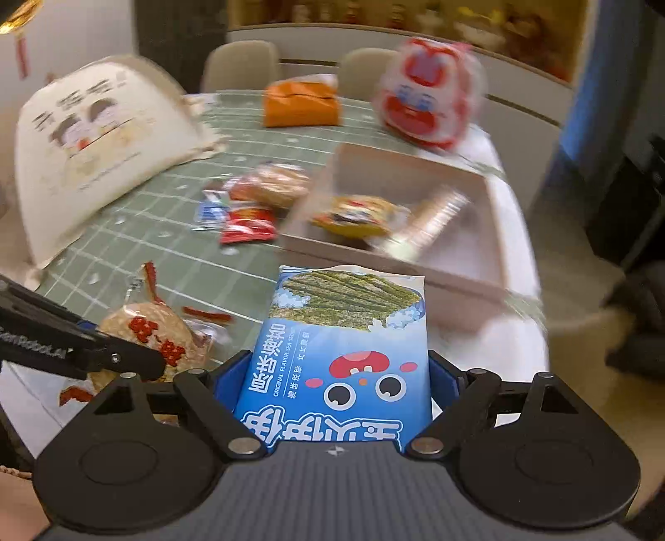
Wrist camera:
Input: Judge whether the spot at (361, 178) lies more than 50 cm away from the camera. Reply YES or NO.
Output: NO.
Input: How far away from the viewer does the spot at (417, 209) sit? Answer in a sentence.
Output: I'd estimate 37.3 cm.
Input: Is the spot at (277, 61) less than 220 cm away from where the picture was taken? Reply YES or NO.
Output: YES.
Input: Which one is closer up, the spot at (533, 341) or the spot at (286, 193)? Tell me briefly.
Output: Closer: the spot at (533, 341)
